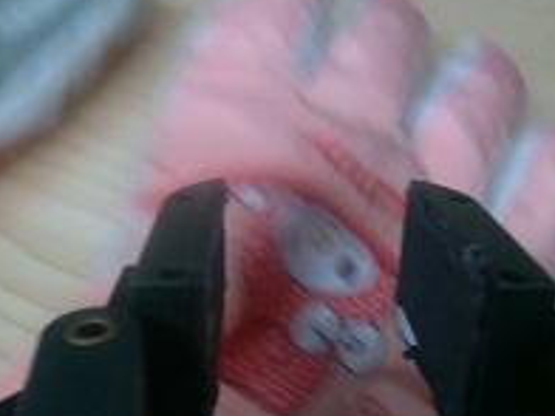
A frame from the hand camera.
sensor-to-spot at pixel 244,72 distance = 0.163 m.
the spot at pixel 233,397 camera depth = 0.111 m.
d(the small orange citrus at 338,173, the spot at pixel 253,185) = No small orange citrus visible.
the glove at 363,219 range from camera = 0.139 m.
